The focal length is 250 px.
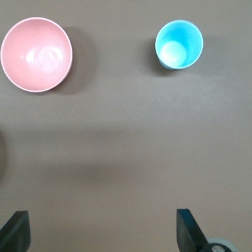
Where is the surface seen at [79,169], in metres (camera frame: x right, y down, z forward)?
(-0.094, 0.086, 0.502)

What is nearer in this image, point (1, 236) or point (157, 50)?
point (1, 236)

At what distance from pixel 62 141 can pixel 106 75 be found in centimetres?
15.8

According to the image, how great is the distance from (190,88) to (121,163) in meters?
0.200

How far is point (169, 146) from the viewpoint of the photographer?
49.7cm

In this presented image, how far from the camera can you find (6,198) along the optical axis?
510 mm

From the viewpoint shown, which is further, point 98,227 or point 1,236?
point 98,227

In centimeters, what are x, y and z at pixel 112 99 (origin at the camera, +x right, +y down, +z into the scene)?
(-2.8, -5.2, 49.1)

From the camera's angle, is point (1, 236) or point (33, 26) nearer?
point (1, 236)

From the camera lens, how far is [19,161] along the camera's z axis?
1.659 ft

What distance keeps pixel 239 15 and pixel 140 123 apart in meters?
0.281

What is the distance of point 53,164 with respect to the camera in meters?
0.503

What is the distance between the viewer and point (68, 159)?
0.501 metres

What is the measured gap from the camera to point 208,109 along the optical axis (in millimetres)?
491

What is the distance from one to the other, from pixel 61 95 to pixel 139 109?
0.158 metres

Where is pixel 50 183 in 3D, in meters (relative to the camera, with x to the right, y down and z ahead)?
(-0.154, 0.117, 0.505)

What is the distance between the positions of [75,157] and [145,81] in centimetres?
20.6

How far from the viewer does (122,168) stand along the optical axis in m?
0.501

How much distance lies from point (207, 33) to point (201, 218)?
360mm

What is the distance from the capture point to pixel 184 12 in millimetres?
477

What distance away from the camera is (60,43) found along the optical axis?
0.477 meters
